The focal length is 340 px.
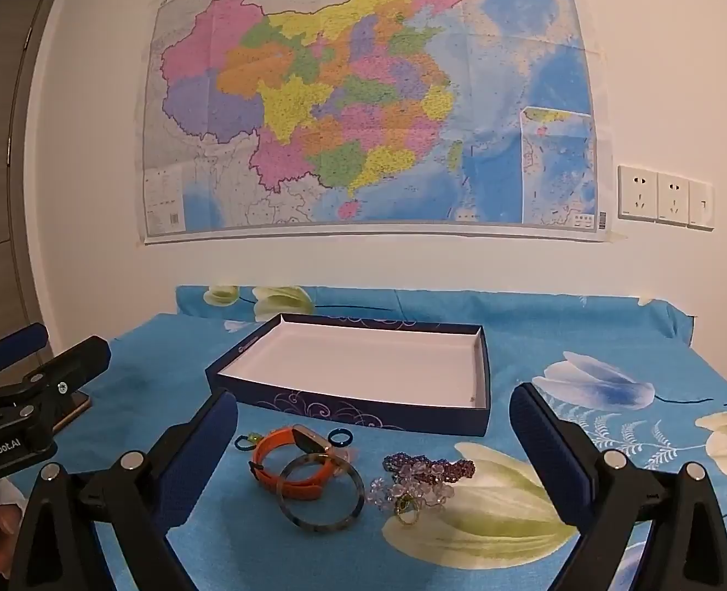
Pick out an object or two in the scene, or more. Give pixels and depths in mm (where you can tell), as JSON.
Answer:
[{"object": "orange watch", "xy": [288, 458], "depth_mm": 258}, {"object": "large map", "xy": [370, 98], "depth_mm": 466}, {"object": "mottled grey bangle", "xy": [322, 493]}, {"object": "gold ring", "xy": [407, 510]}, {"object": "empty dark-blue box", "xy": [359, 414], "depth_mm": 292}, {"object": "small blue ring", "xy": [341, 438]}]

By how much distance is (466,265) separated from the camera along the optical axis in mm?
516

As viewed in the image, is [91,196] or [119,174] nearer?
[119,174]

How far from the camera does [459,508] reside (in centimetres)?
19.6

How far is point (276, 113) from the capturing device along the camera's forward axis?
0.510 m

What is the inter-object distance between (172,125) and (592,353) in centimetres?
86.2

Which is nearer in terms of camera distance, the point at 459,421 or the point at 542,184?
the point at 459,421

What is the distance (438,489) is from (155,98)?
85.5 centimetres

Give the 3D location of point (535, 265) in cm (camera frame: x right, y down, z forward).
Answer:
(27.5, -4.8, 48.8)

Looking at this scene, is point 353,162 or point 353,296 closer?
point 353,162

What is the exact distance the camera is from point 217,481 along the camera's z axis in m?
0.224

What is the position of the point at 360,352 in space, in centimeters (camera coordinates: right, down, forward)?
(-0.4, 7.5, 43.5)

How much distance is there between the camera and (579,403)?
0.286 metres

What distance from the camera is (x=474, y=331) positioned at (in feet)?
1.409

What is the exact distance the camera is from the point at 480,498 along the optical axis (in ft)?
0.662

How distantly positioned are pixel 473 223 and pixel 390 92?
9.70 inches

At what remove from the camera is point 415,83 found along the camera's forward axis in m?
0.445

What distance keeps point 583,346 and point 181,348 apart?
1.937 ft
